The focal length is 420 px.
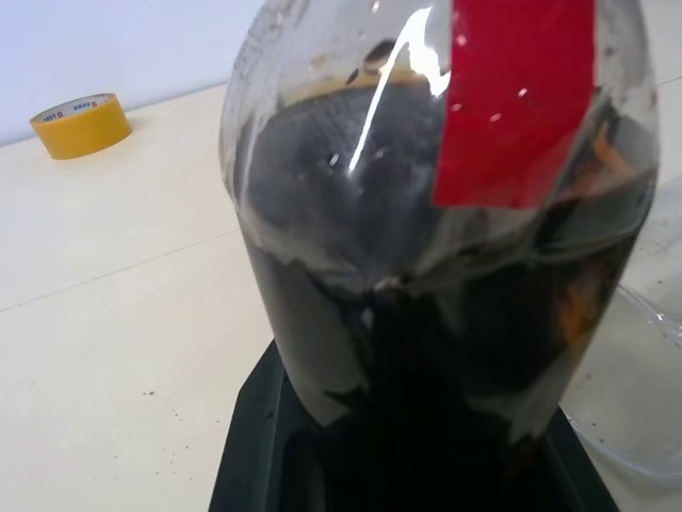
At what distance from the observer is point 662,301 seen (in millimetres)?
173

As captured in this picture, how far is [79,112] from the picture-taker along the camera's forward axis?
41.9 cm

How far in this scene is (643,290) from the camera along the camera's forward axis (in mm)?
179

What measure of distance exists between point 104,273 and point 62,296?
0.99 inches

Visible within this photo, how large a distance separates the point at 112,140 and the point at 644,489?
0.50m

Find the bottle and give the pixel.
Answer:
[427, 212]

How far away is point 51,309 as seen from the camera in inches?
9.15

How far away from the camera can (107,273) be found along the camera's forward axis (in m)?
0.25

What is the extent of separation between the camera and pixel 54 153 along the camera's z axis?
429 millimetres

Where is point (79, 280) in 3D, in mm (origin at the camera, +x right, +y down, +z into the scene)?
(-158, 16, 252)

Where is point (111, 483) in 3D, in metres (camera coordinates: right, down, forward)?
(-0.081, 0.081, 0.146)

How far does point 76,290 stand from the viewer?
244 mm

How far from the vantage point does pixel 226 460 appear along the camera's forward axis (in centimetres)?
5.9

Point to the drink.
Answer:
(427, 353)
